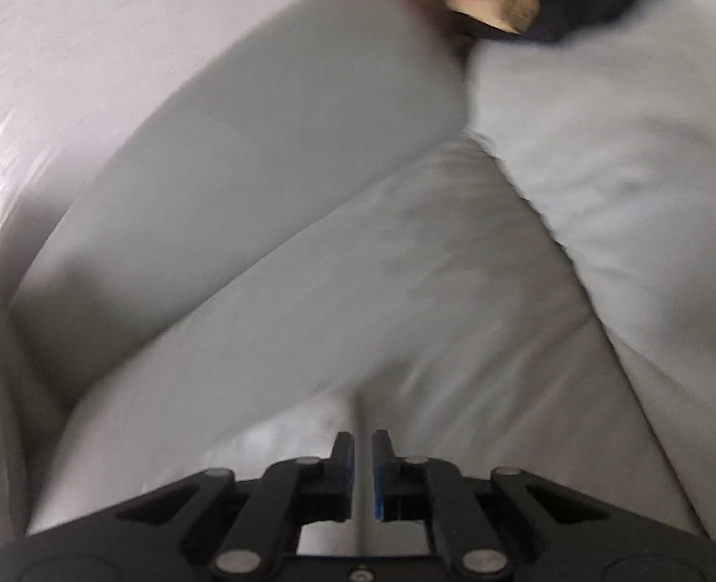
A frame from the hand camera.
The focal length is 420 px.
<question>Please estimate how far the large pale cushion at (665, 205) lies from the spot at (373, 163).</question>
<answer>Approximately 345 mm</answer>
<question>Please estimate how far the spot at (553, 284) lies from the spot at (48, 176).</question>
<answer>Approximately 893 mm</answer>
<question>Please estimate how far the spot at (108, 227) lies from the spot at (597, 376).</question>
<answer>Approximately 657 mm</answer>
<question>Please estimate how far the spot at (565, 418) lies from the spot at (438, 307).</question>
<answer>Approximately 115 mm</answer>
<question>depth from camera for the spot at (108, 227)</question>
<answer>Approximately 573 mm</answer>
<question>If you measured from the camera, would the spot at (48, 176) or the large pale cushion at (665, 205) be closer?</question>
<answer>The large pale cushion at (665, 205)</answer>
